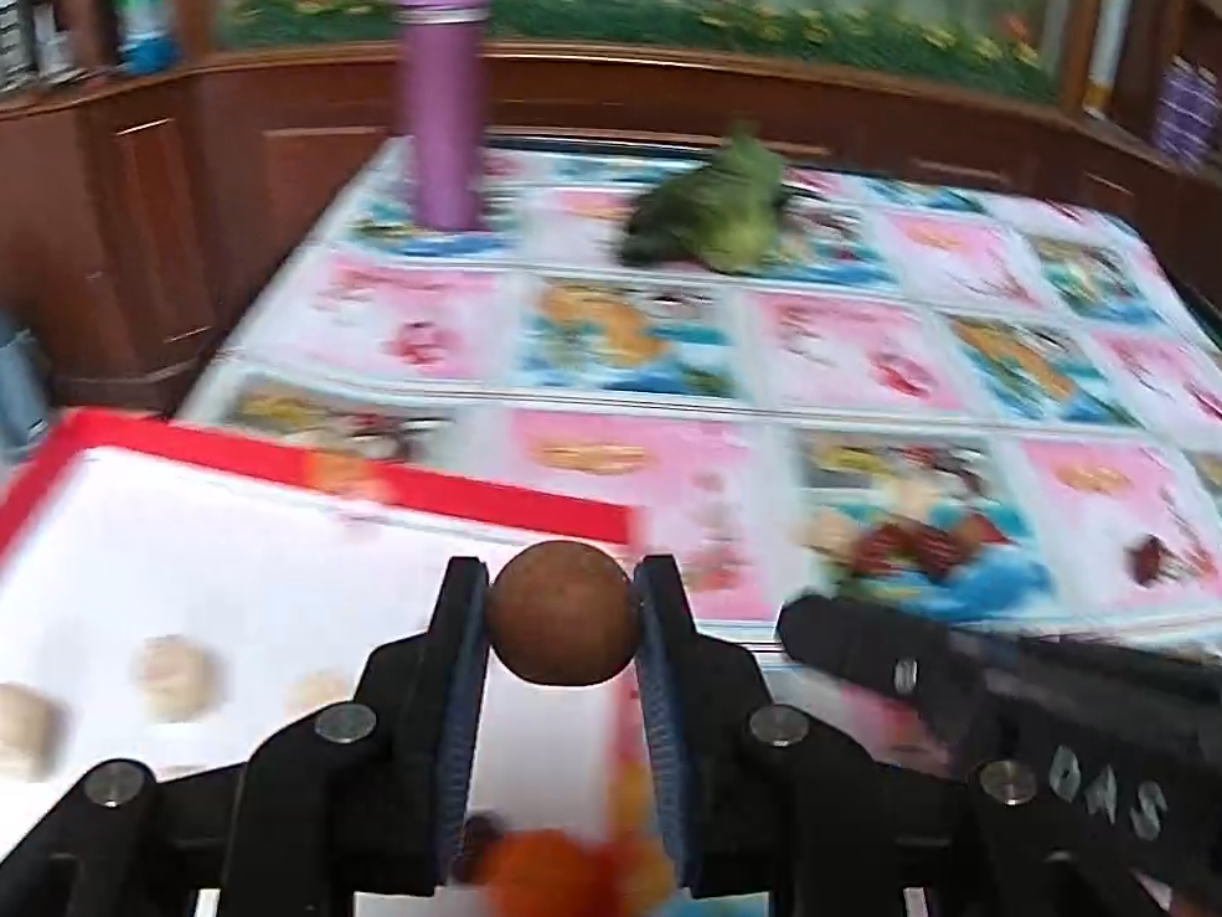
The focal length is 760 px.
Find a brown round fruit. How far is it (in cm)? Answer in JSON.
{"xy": [560, 604], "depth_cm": 10.7}
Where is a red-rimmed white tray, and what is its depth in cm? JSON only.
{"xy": [290, 560], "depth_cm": 28.6}
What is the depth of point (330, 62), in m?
1.224
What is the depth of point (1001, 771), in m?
0.064
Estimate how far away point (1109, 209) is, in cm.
125.9
